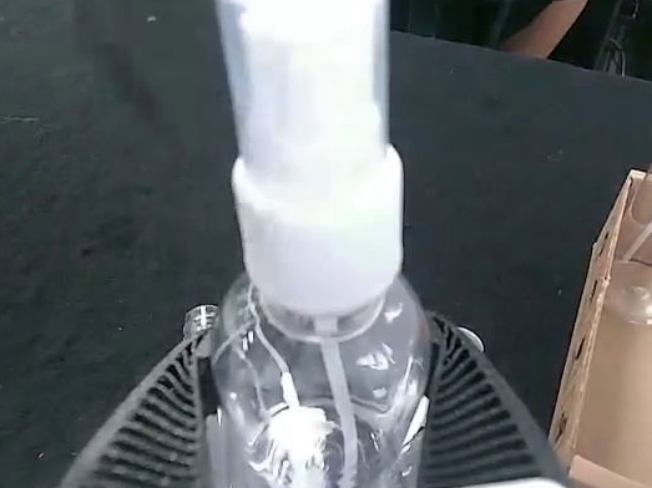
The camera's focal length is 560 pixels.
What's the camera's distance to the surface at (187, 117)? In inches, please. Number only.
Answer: 13.3
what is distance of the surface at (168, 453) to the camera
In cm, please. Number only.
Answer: 8.8
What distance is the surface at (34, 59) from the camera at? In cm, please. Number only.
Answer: 38.5
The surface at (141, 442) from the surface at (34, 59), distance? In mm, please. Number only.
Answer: 374
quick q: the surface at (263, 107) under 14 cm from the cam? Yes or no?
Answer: Yes.
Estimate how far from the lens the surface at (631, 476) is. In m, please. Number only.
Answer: 0.203
